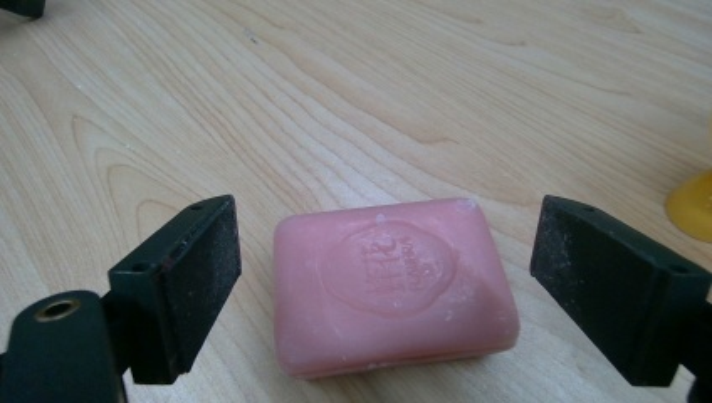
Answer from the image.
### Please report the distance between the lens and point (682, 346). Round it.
0.07 m

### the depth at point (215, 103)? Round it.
0.20 m

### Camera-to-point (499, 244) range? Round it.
0.15 m

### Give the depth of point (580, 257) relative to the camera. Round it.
0.08 m

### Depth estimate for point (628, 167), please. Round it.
0.17 m

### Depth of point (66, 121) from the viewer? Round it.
0.19 m

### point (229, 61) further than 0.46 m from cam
No

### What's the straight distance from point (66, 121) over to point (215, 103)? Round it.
0.08 m

